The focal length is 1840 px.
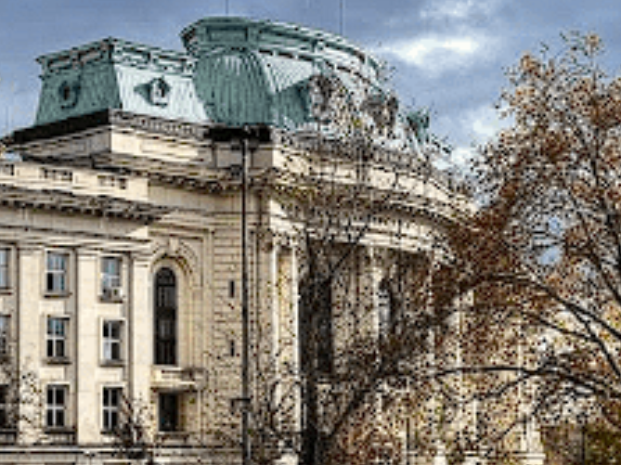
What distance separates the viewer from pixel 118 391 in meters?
76.9

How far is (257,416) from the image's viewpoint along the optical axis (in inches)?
2726

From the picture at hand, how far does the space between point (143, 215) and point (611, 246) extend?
111 ft

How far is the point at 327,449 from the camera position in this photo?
56.5 metres

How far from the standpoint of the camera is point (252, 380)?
255ft

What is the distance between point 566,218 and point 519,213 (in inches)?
48.2

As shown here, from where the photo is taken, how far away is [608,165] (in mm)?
45734

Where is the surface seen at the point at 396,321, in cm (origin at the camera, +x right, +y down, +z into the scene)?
(264, 274, 5677)

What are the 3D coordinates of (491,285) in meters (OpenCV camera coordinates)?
(4.50, 1.32, 46.16)

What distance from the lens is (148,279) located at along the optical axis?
78472 mm

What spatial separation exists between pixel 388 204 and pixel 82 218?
1315 centimetres

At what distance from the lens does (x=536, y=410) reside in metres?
46.3

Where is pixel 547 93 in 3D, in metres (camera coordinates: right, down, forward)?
(5.85, -3.44, 46.10)

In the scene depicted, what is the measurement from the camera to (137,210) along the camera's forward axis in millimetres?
76138

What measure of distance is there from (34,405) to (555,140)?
107 ft

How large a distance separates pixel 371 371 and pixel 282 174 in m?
28.0

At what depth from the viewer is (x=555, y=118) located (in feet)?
151

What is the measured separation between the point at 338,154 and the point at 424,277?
8.80 metres
